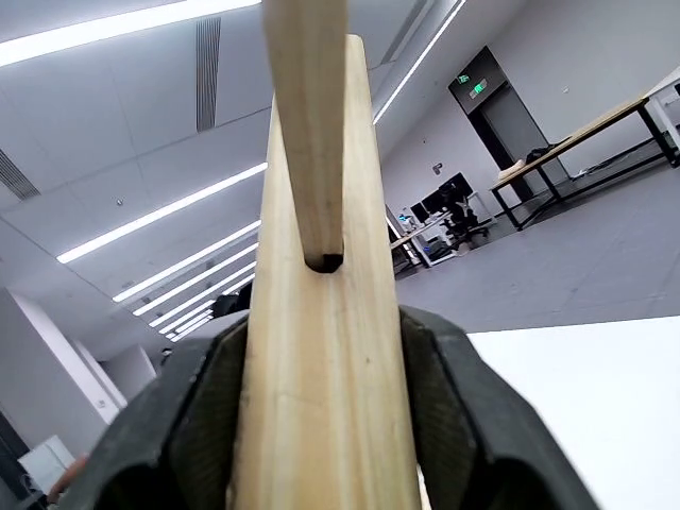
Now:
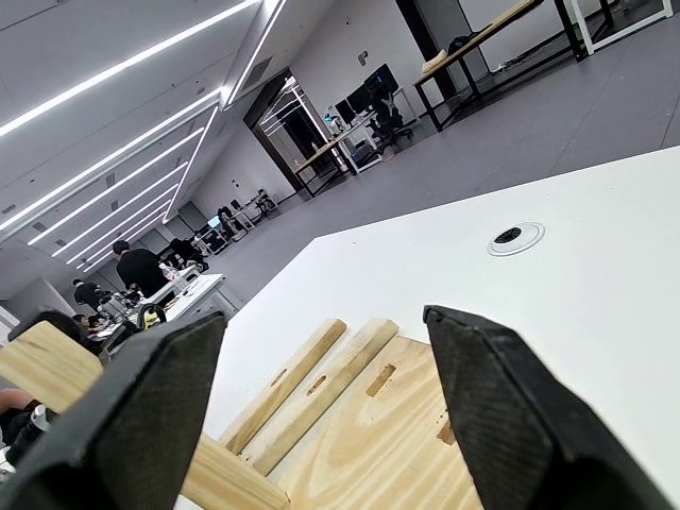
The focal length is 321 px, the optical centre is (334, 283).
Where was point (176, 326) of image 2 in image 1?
on the gripper
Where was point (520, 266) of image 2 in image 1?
out of view
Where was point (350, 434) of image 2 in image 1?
out of view
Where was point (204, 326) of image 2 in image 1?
on the gripper
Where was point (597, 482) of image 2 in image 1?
on the gripper
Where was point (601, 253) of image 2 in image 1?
out of view
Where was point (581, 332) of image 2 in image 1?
out of view
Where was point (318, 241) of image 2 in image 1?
hidden
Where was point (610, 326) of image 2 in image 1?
out of view
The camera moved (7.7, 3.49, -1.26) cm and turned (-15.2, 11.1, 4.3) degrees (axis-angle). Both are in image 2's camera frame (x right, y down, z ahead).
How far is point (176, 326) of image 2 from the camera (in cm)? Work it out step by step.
Match in image 1: it moves with the camera, so can't triangulate
Depth by eye ~ 7.7 cm
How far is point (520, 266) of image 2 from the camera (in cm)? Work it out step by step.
Match in image 1: out of view, so can't triangulate
Depth by eye ~ 31.5 cm
